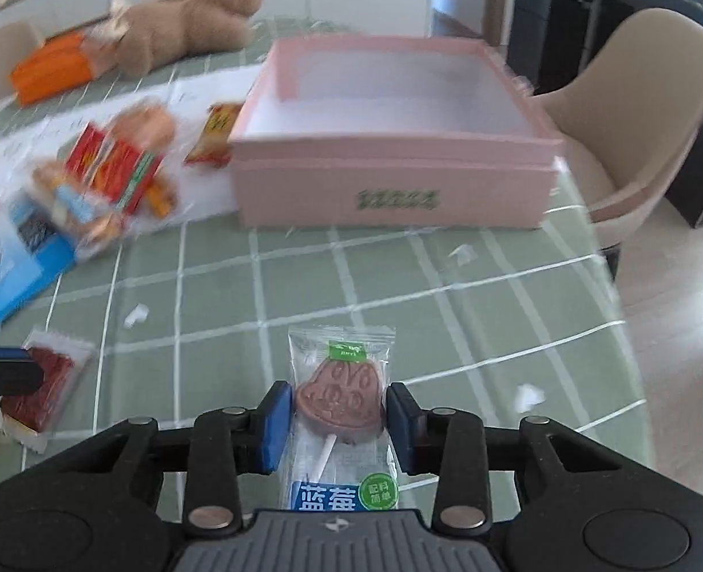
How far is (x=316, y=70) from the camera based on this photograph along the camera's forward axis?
1.197 ft

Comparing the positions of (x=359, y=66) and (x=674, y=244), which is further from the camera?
(x=674, y=244)

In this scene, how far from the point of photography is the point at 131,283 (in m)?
0.243

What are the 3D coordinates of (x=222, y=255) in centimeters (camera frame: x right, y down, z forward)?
(-8.0, -1.9, 25.7)

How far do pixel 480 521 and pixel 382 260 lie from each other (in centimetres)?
20.2

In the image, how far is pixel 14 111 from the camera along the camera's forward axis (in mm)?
483

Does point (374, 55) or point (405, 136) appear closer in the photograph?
point (405, 136)

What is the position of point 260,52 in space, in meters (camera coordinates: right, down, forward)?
(-0.120, -0.315, 0.506)

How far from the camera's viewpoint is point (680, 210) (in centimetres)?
147.4

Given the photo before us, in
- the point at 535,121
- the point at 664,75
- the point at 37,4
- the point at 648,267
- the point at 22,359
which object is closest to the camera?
the point at 22,359

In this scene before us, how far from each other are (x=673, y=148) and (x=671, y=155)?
0.015 metres

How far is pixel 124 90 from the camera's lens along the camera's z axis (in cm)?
46.0

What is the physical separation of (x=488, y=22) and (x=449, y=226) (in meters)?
3.066

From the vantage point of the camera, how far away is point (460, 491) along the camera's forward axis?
6.3 centimetres

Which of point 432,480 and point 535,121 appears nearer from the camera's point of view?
point 432,480

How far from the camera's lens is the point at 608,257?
0.873 metres

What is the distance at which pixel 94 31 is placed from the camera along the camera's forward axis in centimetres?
41.5

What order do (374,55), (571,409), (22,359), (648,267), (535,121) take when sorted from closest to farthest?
(22,359), (571,409), (535,121), (374,55), (648,267)

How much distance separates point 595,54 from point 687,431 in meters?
1.843

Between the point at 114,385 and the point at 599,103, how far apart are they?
3.639 feet

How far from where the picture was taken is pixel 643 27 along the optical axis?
67.1cm

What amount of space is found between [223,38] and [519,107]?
421 mm

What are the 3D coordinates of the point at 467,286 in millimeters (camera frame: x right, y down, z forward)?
(66, 0, 238)
